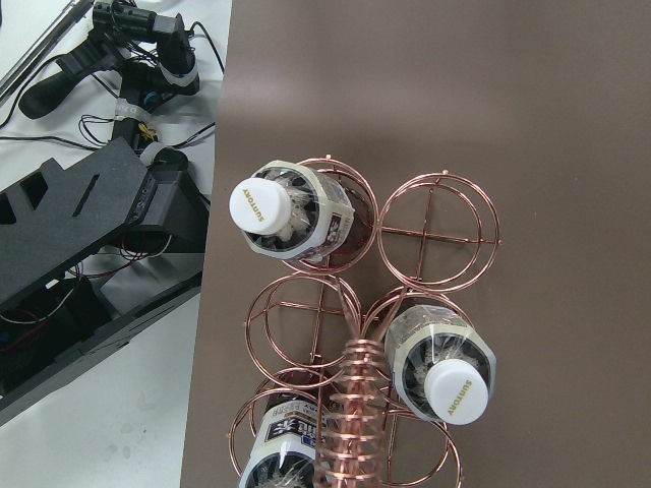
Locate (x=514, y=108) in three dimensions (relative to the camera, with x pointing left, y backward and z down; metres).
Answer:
(-0.177, -0.444, -0.130)

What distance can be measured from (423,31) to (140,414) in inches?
21.30

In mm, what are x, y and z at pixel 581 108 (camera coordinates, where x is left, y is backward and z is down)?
(-237, -438, -129)

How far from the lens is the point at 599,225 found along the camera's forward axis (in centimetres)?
43.8

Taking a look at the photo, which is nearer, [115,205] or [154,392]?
[115,205]

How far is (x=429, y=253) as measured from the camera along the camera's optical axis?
1.487 ft

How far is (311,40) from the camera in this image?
0.460 m

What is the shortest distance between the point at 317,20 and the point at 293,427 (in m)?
0.369

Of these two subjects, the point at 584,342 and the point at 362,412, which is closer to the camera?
the point at 362,412

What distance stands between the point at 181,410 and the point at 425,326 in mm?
414

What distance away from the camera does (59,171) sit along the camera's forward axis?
19.17 inches

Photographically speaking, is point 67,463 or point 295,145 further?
point 67,463

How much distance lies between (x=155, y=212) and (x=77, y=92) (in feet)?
0.864

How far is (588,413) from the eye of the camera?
44.3 cm

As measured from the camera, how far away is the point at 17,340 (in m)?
0.487

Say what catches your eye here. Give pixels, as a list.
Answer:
- copper wire basket (439, 238)

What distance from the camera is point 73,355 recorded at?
43.7 centimetres

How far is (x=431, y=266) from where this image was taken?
45.3 cm
